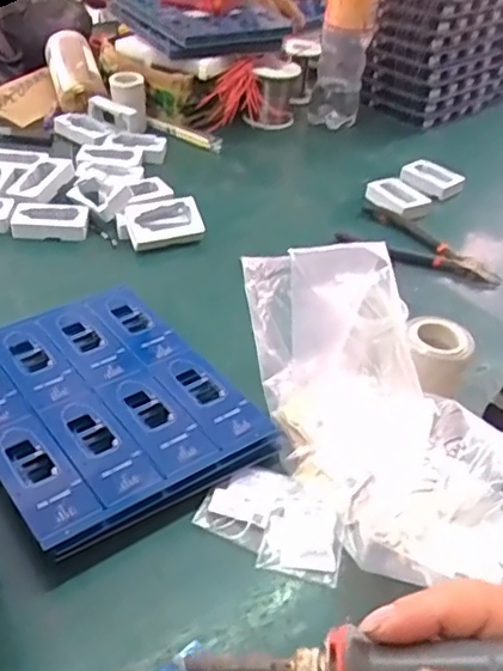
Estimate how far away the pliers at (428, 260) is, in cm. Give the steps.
Opposite edges: (337, 234), (496, 286)
Physical size across the line of sight ≈ 16.3 cm
Size in the image = sqrt((496 - 337)^2 + (286 - 234)^2) = 167 px
Focal length ≈ 670 px
Depth = focal length * physical size / size in the image = 670 * 16.3 / 167 = 65.4 cm
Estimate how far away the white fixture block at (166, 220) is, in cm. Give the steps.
Opposite edges: (118, 226), (200, 212)
Physical size across the line of sight ≈ 7.9 cm
Size in the image = sqrt((200 - 118)^2 + (226 - 212)^2) = 83 px
Depth = focal length * physical size / size in the image = 670 * 7.9 / 83 = 63.8 cm
